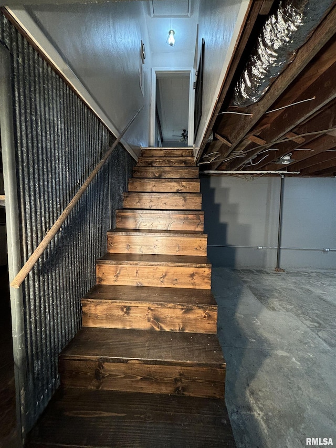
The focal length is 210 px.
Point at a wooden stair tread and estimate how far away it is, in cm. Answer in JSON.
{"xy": [145, 347], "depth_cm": 123.6}
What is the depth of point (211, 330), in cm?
136.5
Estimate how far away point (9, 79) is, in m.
0.903
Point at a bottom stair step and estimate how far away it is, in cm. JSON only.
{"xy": [130, 422], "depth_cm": 103.7}
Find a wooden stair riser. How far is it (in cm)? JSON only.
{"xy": [143, 378], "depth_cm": 117.3}
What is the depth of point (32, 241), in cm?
102.2
